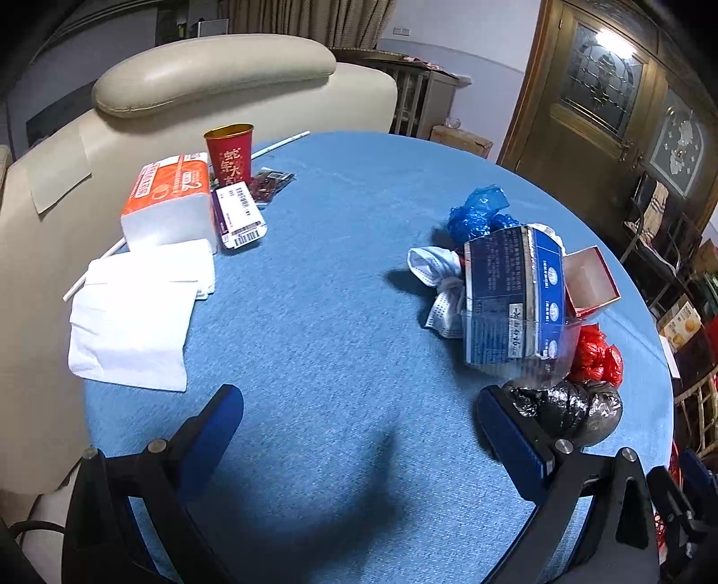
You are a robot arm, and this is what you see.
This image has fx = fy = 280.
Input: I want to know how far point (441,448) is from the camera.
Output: about 15.8 cm
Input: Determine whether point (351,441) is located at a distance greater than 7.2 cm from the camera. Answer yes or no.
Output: yes
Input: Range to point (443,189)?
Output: about 40.1 cm
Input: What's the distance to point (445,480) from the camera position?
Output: about 14.4 cm
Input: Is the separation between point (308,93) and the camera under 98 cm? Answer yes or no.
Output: yes
